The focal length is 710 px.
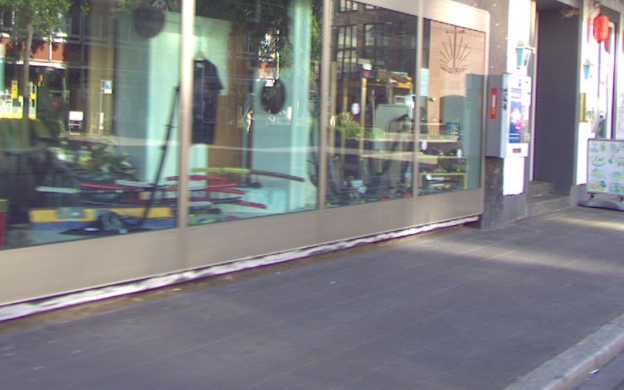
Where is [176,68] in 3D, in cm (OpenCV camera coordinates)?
(-120, -107, 617)

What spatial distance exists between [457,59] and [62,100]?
547 cm

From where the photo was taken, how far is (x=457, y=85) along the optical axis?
31.8 ft

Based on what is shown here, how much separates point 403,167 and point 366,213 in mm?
2096

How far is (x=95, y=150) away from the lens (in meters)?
5.95

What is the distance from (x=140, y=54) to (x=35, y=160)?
127 cm

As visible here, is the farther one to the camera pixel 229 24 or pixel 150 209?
pixel 229 24

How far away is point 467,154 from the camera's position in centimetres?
954

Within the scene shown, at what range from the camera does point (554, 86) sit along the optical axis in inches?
495

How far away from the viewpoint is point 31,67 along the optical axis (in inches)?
368

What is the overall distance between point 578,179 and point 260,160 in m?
7.52

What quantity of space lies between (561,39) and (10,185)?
10699 millimetres

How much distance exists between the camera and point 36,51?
29.0 ft

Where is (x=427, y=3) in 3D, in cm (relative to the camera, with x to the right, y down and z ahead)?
(124, -201, 787)

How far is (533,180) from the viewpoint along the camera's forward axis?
41.4ft

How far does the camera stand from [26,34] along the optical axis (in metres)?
8.40

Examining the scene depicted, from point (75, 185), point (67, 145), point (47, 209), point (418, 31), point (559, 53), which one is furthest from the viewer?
point (559, 53)

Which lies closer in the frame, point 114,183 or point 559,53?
point 114,183

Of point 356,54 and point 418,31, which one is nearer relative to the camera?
point 418,31

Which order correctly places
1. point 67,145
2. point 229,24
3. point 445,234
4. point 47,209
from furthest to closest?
point 445,234 > point 229,24 > point 67,145 > point 47,209

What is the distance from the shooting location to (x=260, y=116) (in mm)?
6793

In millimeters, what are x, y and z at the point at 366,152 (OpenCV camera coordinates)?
(653, -506, 8904)

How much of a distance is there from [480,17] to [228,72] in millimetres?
3703
